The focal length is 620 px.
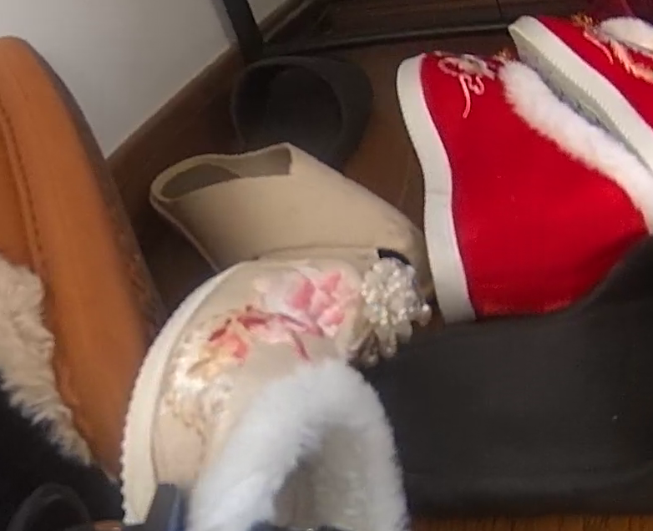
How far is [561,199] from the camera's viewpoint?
27.5 cm

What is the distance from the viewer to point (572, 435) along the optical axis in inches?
8.33

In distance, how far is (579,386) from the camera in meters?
0.229

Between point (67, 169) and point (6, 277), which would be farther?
point (67, 169)

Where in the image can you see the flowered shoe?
(265, 328)

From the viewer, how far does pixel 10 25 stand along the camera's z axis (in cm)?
34.7

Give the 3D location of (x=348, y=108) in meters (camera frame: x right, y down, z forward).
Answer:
(0.021, -0.131, 0.509)

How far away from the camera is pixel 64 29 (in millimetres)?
399

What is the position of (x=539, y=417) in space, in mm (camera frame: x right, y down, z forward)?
(83, 55, 224)

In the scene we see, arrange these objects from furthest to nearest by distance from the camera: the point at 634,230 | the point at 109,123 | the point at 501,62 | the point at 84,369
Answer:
the point at 109,123 > the point at 501,62 > the point at 634,230 > the point at 84,369

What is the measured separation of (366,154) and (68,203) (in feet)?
0.979

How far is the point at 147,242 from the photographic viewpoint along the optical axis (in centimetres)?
44.5

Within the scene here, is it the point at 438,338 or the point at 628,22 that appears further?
the point at 628,22

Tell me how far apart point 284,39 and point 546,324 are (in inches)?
22.09

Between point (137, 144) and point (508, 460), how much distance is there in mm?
363

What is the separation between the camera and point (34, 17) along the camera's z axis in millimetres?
370

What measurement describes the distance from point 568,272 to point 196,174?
28.7 centimetres

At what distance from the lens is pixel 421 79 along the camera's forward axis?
0.370 meters
